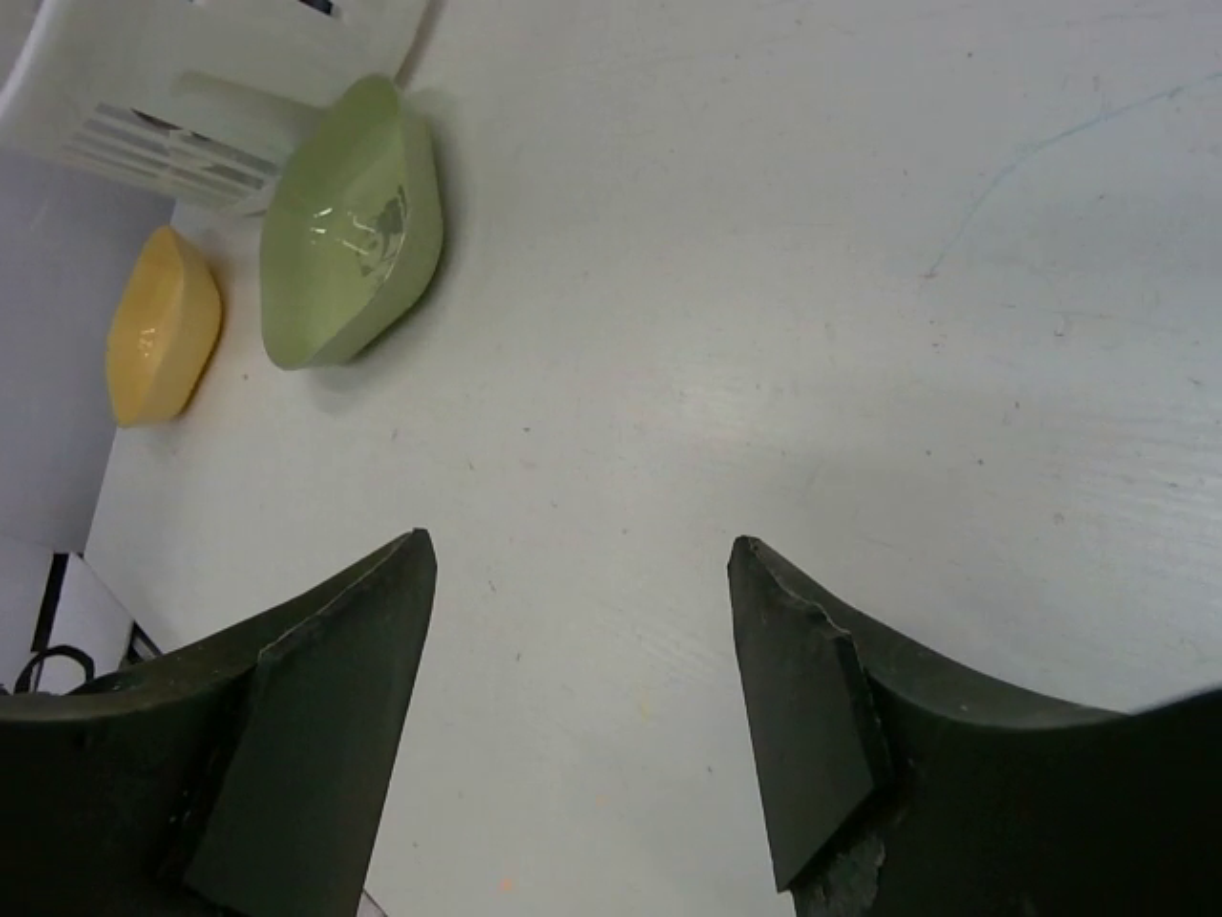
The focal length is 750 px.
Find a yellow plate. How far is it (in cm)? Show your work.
Position in the image: (159, 310)
Opposite edges: (125, 427), (196, 250)
Size in pixels = √((196 - 125)² + (427 - 250)²) = 191 px
Real size ≈ 14.7 cm
Depth = focal length × real size / size in pixels = 750 × 14.7 / 191 = 57.7 cm
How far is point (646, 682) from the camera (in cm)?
25.9
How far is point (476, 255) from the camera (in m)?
0.363
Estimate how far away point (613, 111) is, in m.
0.316
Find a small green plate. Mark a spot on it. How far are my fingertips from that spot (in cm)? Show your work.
Where the fingertips would meet: pixel (579, 553), depth ≈ 14.9 cm
Small green plate: pixel (350, 247), depth ≈ 43.9 cm
Forward = object depth - fingertip depth = 43.9 - 14.9 = 29.0 cm
Right of the fingertips ≈ -14.8 cm
Down from the fingertips ≈ -14.8 cm
Total distance = √(forward² + right² + down²) = √(29.0² + (-14.8)² + (-14.8)²) = 35.8 cm
